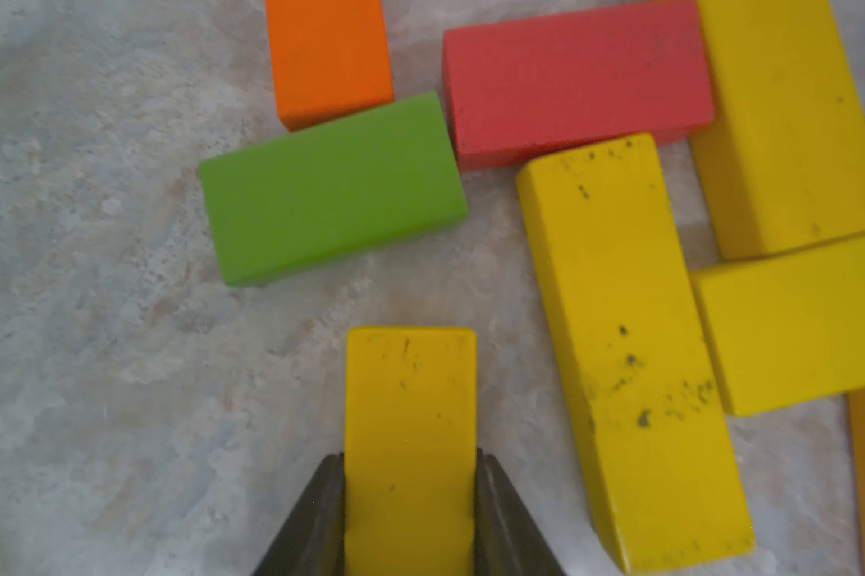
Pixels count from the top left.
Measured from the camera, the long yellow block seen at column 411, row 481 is 3 inches away.
